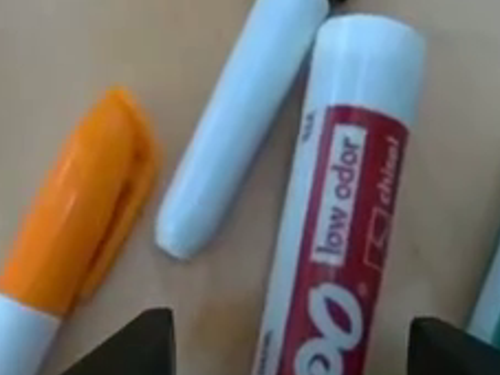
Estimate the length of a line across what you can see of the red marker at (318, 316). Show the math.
True span ≈ 1.5 cm
Endpoints: (266, 307), (368, 326)
Apparent span = √((368 − 266)² + (326 − 307)²) = 104 px
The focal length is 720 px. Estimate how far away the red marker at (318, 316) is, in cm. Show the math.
Depth = focal length × true span / apparent span = 720 × 1.5 / 104 = 10.4 cm
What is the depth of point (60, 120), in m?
0.126
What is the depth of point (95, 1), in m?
0.131
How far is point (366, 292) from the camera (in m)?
0.107
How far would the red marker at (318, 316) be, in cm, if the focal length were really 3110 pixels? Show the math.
Depth = focal length × true span / apparent span = 3110 × 1.5 / 104 = 44.9 cm
